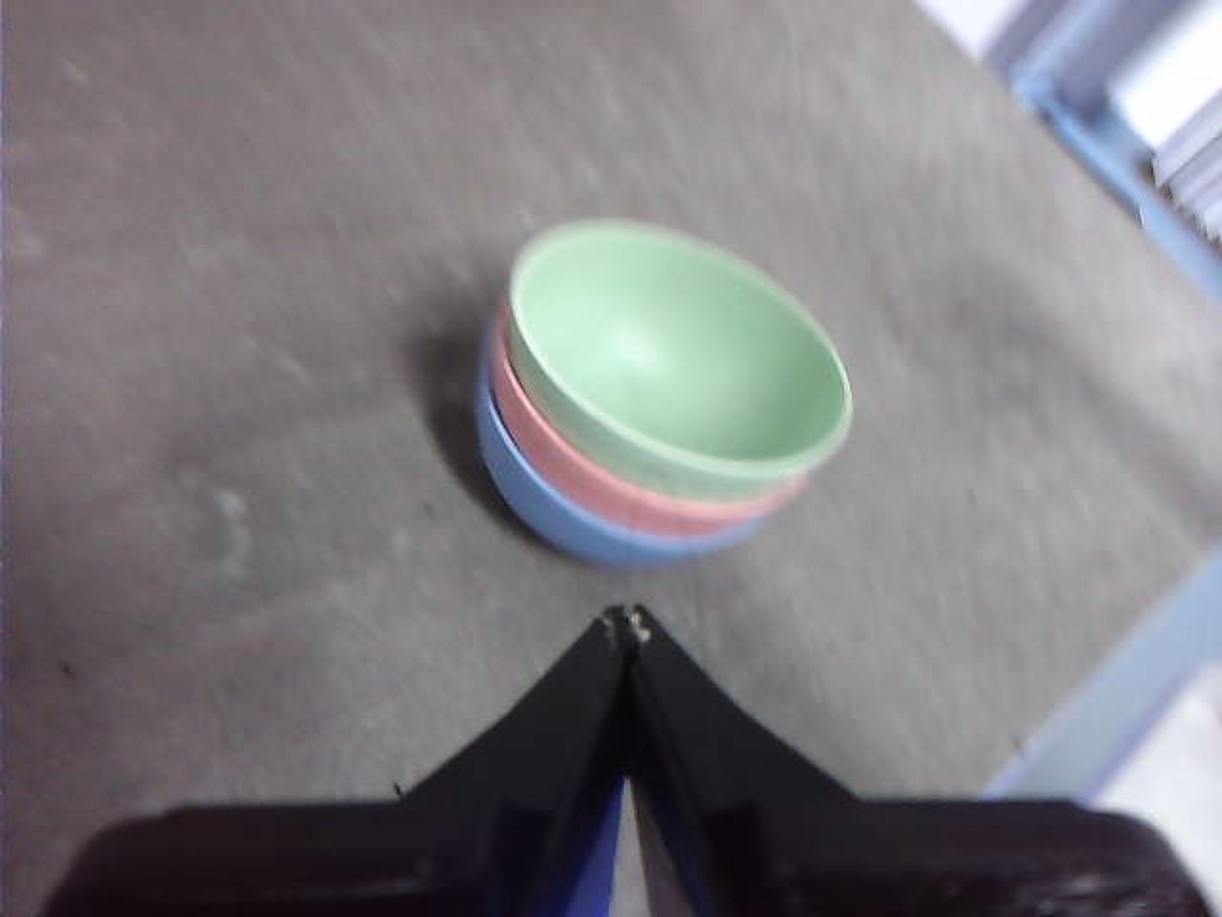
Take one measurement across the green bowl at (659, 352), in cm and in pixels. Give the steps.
Real size ~ 14.7 cm
Edge pixels: (512, 283), (836, 445)
Apparent size = sqrt((836 - 512)**2 + (445 - 283)**2) = 362 px
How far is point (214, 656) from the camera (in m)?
0.333
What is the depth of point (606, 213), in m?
0.569
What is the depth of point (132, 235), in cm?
42.2
